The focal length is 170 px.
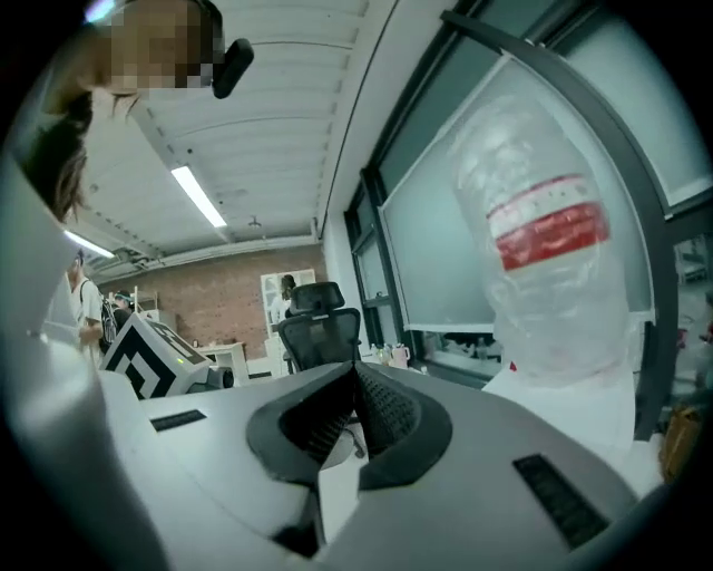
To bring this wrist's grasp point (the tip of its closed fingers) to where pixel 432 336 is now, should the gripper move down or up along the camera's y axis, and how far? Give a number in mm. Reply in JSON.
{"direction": "down", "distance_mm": 428}

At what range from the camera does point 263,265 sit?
10.259ft

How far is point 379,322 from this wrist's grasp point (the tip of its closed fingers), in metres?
2.32

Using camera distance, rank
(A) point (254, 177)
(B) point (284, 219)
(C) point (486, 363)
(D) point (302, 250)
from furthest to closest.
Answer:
(D) point (302, 250) → (B) point (284, 219) → (A) point (254, 177) → (C) point (486, 363)

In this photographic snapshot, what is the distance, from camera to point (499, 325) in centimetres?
25.7

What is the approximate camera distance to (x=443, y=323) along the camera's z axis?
3.597 feet

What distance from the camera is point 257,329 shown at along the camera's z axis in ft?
9.50

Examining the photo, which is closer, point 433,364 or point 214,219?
point 433,364

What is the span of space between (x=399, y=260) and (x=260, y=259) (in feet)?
9.35

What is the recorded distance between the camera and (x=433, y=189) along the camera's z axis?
39.02 inches

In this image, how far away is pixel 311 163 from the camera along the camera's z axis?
184.6cm

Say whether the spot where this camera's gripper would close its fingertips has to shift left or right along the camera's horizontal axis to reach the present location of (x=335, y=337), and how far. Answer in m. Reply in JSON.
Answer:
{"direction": "left", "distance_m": 0.117}

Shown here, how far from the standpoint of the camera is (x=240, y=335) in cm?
277.2

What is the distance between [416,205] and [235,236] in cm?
340.1

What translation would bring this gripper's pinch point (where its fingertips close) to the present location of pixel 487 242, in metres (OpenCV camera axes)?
(0.237, -0.121, 0.140)

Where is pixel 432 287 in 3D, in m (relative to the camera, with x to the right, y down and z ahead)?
(0.564, 0.043, 1.167)

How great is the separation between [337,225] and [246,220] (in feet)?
5.39

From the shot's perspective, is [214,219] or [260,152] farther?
[214,219]

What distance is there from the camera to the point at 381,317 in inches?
89.56

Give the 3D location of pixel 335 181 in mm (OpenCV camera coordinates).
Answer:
(-252, -1266, 1936)

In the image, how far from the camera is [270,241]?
3033 millimetres

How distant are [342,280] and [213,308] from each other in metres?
2.69

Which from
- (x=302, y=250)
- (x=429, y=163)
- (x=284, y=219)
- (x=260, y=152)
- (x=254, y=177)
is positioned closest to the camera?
(x=429, y=163)

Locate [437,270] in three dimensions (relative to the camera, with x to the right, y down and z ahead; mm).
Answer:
(568, -76, 1104)

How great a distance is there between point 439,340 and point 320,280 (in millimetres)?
2590

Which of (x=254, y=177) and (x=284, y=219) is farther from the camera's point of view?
(x=284, y=219)

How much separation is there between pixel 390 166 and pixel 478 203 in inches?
63.68
